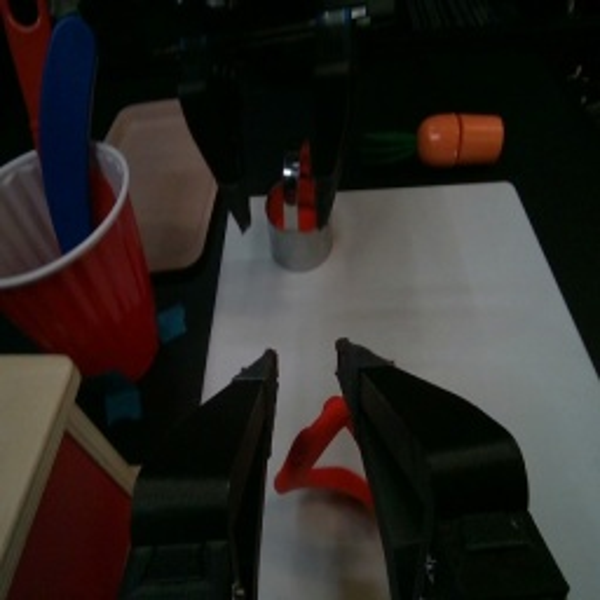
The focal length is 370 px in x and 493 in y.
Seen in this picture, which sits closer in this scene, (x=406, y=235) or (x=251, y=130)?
(x=406, y=235)

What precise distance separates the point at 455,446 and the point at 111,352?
0.227 m

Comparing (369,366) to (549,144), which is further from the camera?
(549,144)

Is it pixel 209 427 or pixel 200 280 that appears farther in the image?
pixel 200 280

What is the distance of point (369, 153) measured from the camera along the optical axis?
0.386 meters

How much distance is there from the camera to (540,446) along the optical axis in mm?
226

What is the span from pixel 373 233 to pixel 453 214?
0.076 meters

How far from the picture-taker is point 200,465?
74 millimetres

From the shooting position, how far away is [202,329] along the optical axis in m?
0.292

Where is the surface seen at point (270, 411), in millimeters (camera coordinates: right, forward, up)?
(-11, 131, -28)

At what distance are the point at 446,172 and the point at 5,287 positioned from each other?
0.365 m

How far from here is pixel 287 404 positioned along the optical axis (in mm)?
255

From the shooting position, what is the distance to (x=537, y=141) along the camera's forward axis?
38.7 centimetres

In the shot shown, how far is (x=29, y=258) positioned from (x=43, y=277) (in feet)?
0.230

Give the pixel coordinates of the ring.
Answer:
(317, 451)

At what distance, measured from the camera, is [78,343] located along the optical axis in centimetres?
22.0

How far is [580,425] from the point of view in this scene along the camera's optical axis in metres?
0.231

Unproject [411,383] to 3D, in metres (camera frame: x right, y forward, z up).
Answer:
(0.031, 0.102, -0.016)
